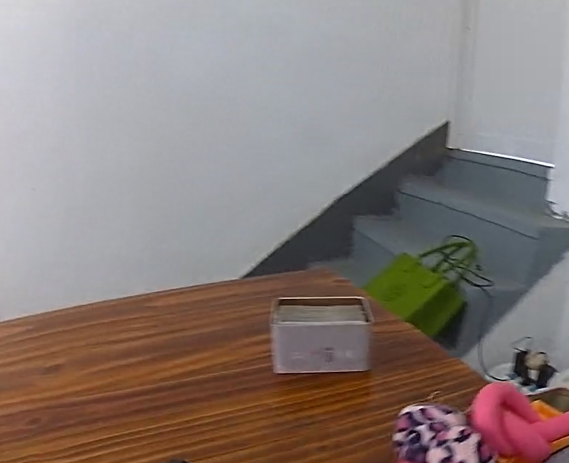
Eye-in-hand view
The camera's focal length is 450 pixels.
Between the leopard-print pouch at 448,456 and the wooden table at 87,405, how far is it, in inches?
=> 15.0
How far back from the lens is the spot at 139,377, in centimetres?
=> 47.8
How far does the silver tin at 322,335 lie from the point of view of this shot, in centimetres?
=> 46.3
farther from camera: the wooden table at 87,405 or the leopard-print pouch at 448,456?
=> wooden table
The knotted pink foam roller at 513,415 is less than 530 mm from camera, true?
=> yes
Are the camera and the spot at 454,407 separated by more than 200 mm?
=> yes
